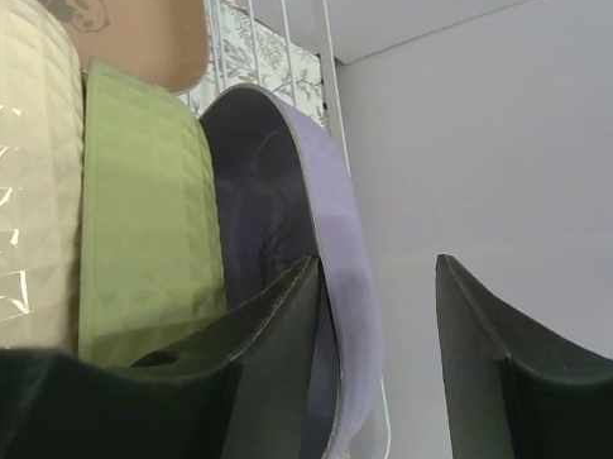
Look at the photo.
### Would turning the camera left swing it away from or toward the green dish @ (148, 223)?
toward

### In normalised coordinates running from -1 at the right edge to +1 at the left edge, is the green dish @ (148, 223)'s horizontal coordinate positive or negative?
positive

